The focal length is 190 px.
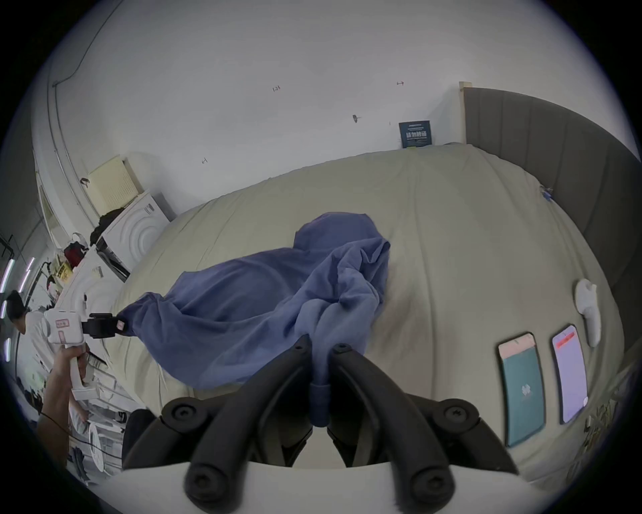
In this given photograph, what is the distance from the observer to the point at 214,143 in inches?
36.20

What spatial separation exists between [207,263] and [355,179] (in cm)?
57.1

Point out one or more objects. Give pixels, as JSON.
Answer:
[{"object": "shirt", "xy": [264, 306]}]

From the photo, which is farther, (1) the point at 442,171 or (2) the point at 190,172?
(2) the point at 190,172

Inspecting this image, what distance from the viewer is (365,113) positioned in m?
0.77

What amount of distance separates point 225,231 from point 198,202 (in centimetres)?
92.0

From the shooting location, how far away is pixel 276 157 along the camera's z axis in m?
0.98

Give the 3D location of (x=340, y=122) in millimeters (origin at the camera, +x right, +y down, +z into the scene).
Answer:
(100, -692, 818)

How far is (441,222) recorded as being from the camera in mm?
359

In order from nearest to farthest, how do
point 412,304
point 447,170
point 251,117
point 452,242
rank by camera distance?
point 412,304 < point 452,242 < point 447,170 < point 251,117

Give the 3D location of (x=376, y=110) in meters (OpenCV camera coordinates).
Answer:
(0.279, -0.739, 0.743)

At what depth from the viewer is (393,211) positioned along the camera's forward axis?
43.4cm

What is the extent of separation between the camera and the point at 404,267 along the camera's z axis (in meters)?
0.32

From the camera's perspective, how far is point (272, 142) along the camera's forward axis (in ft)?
3.02

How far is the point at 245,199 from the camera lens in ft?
2.71

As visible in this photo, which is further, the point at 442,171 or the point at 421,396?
the point at 442,171

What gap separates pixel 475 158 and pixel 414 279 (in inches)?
24.66

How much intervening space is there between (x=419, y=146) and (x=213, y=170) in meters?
1.28
